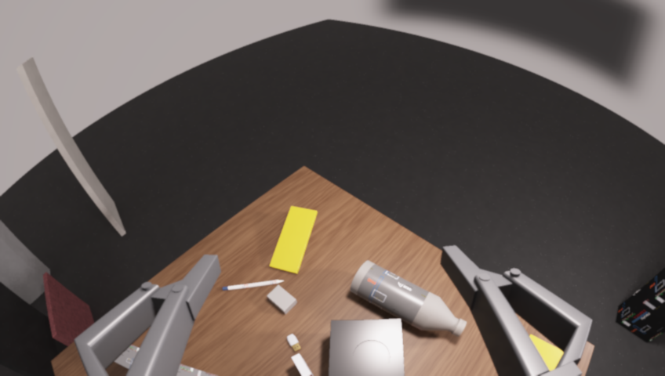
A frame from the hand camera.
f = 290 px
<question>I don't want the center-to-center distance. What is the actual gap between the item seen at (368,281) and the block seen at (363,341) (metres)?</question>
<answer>0.017 m</answer>
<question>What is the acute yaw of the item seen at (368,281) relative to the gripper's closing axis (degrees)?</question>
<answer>38°</answer>
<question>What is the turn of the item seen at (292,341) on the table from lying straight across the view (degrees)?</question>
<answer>59°</answer>
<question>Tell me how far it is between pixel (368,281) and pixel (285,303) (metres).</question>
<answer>0.157 m</answer>
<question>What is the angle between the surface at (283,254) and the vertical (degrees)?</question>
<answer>78°</answer>
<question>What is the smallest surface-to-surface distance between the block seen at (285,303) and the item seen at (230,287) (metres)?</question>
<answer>0.011 m</answer>
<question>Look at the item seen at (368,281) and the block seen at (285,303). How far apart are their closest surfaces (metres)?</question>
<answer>0.100 m</answer>
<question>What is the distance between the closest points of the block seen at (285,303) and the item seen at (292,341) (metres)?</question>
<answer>0.044 m</answer>
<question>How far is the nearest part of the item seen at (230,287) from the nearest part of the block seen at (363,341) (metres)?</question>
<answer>0.144 m</answer>
